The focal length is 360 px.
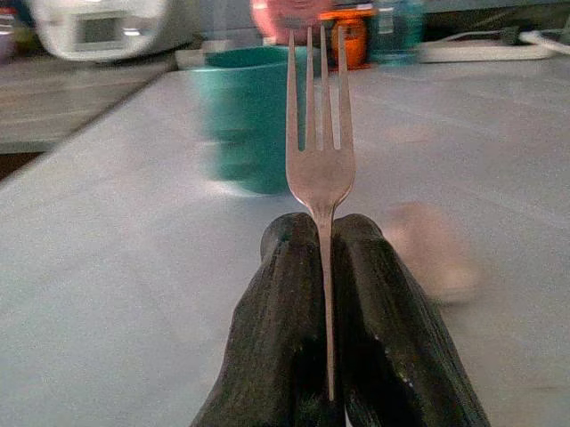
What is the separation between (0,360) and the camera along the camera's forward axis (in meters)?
0.157

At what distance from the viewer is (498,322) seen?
15.4 centimetres

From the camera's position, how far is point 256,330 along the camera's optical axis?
60 mm

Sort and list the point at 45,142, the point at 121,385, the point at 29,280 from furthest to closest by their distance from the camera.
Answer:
the point at 45,142 > the point at 29,280 > the point at 121,385

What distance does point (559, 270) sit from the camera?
0.588 feet

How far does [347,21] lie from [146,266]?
0.504 meters

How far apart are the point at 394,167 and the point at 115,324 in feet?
0.727

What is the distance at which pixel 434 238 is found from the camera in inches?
7.34

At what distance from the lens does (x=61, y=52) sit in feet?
2.469

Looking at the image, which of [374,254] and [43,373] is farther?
[43,373]

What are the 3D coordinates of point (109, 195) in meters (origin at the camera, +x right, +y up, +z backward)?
(-0.135, 0.011, -0.276)

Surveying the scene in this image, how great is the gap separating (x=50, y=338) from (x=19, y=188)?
0.634 feet

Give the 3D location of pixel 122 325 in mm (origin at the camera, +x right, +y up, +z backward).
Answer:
(-76, -55, -169)

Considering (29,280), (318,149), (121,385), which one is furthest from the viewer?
(29,280)

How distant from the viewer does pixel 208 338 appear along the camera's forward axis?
0.525 ft

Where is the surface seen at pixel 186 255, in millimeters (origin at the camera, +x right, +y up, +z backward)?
(-57, -27, -209)

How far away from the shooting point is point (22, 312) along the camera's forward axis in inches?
7.09

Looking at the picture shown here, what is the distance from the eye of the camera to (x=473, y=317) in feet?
0.515

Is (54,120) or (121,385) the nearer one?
(121,385)

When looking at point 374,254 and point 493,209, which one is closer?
point 374,254

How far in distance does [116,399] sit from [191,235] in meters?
0.105

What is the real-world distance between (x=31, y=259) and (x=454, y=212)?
0.864 feet

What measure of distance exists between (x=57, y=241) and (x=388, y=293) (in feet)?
0.763
